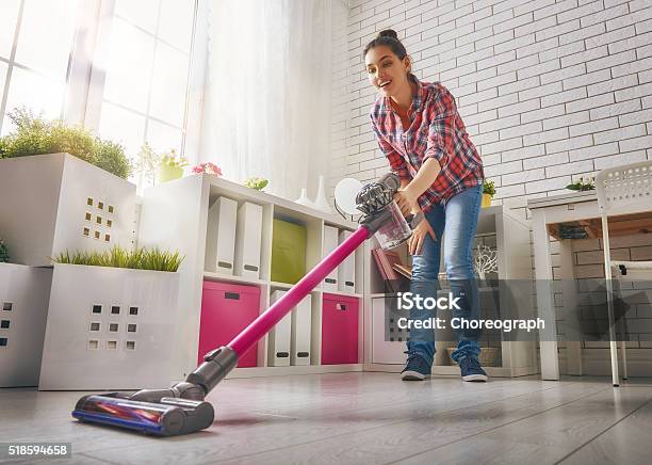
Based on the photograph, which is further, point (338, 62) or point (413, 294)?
point (338, 62)

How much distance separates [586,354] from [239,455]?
2.51m

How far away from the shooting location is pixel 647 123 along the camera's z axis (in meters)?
2.62

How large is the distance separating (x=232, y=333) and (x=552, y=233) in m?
1.61

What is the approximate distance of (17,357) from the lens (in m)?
1.40

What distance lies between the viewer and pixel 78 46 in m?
2.43

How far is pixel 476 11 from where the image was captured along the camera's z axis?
131 inches

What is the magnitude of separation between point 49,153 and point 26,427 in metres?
1.04

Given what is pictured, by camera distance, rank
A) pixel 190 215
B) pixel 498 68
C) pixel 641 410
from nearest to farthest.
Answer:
pixel 641 410, pixel 190 215, pixel 498 68

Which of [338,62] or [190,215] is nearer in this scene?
[190,215]

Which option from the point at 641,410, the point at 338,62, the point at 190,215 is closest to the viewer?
the point at 641,410

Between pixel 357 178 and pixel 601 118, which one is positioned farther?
pixel 357 178

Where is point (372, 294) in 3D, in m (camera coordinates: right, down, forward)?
(0.26, 0.35, 2.84)

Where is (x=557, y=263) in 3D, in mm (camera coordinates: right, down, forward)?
(1232, 167, 2719)

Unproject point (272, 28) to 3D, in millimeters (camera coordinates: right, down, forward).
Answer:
(-342, -1296, 3248)

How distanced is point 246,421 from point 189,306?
1103mm

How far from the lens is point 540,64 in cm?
299

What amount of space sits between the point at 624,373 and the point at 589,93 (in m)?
1.49

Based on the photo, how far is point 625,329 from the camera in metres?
2.53

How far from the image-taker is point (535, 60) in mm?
3016

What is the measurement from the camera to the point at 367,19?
3865 millimetres

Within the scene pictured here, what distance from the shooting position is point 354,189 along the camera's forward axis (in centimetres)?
310

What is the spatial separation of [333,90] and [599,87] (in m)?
1.81
